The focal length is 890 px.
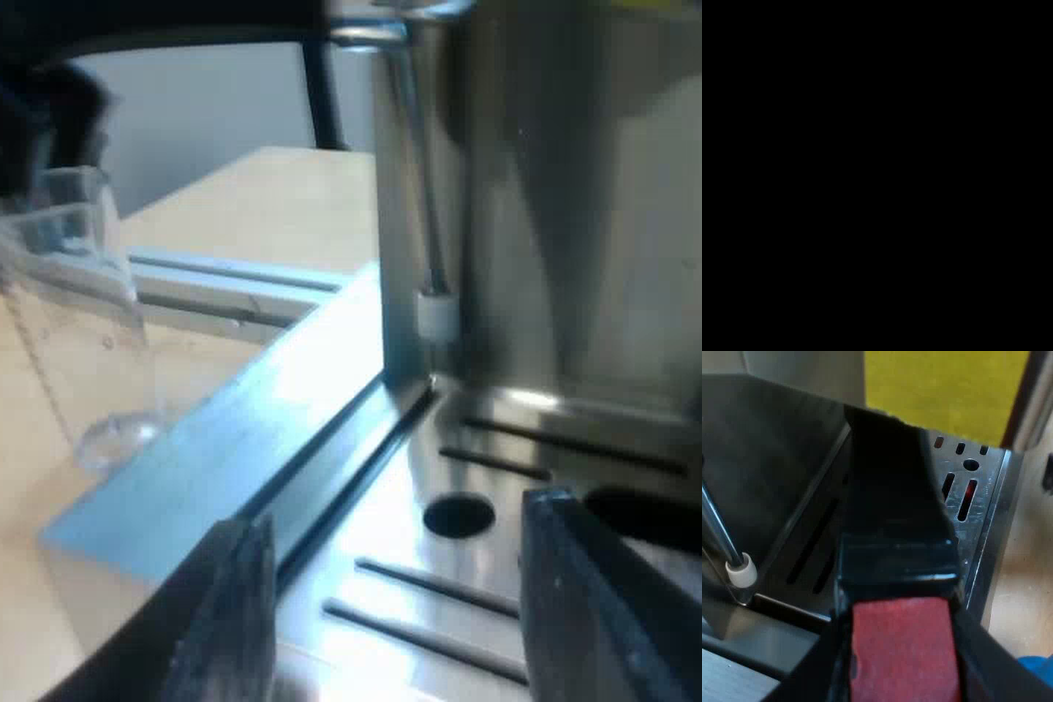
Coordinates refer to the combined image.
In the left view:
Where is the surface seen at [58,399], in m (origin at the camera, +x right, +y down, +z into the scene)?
(-0.117, 0.020, 0.366)

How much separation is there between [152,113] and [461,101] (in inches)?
46.59

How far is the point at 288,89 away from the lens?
1.22m

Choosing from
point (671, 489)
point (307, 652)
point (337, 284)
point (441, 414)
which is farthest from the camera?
point (337, 284)

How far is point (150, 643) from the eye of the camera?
87 millimetres

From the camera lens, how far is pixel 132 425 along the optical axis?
0.37m

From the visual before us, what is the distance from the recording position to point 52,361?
354mm

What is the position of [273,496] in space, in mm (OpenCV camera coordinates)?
(-22, 42, 260)

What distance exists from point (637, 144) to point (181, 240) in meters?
0.41

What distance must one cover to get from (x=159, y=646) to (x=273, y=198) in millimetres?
580

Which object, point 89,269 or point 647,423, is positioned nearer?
point 647,423

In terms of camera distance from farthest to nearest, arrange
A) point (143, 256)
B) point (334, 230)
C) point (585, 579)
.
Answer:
point (334, 230), point (143, 256), point (585, 579)

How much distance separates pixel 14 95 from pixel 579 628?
155mm

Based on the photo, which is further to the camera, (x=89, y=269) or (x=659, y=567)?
(x=89, y=269)

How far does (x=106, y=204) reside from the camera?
1.092 feet

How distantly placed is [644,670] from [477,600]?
0.418 ft

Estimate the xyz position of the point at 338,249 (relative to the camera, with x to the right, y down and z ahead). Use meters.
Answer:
(-0.008, -0.063, 0.551)

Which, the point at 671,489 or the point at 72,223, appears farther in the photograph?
the point at 72,223

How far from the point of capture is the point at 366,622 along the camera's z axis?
20.5 cm

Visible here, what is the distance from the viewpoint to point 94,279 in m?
0.34

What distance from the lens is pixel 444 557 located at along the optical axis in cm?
21.8

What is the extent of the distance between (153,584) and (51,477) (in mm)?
159

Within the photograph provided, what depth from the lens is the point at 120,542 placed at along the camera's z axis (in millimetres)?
252
